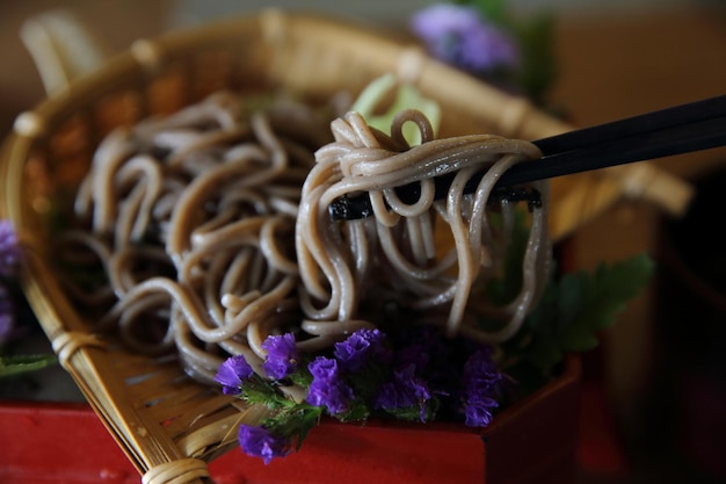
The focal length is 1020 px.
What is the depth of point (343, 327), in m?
0.287
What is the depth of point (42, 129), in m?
0.381
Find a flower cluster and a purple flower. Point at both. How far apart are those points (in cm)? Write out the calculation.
Flower cluster: at (364, 384), depth ≈ 27.0 cm
Purple flower: at (480, 388), depth ≈ 27.3 cm
Difference across the image ≈ 3.1 cm
Depth difference = 27.3 - 27.0 = 0.3 cm
Distance = sqrt(difference across the image^2 + depth difference^2) = sqrt(3.1^2 + 0.3^2) = 3.1 cm
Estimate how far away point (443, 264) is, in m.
0.290
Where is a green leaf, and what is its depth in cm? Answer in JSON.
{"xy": [579, 311], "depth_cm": 31.1}
